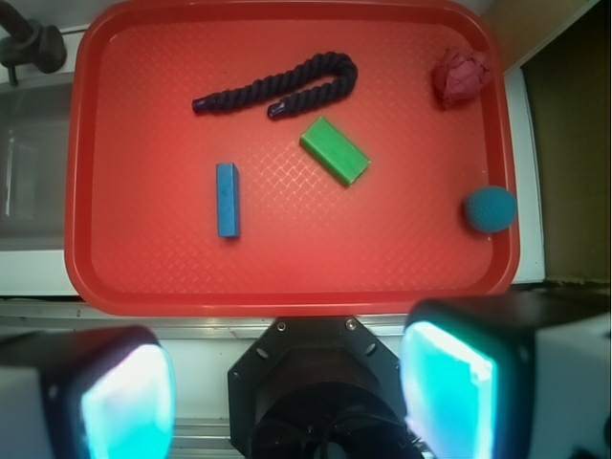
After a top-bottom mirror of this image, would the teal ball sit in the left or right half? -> Right.
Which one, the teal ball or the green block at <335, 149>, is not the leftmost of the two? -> The teal ball.
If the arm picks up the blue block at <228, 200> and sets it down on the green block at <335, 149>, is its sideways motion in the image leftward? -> No.
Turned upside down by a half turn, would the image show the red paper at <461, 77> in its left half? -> Yes.
